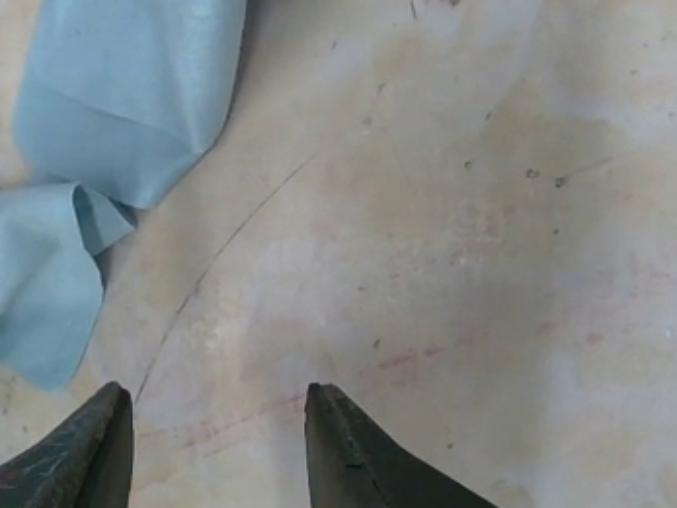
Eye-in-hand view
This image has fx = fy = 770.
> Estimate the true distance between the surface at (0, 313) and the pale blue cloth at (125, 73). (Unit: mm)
Just about 72 mm.
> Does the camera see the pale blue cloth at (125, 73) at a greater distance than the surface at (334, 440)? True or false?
true
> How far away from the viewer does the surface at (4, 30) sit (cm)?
Estimated at 20.4 cm.
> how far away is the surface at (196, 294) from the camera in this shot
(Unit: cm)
Roughly 18.6 cm from the viewpoint.
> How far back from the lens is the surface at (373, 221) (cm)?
It's roughly 17.0 cm from the lens.
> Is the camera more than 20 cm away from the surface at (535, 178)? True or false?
false
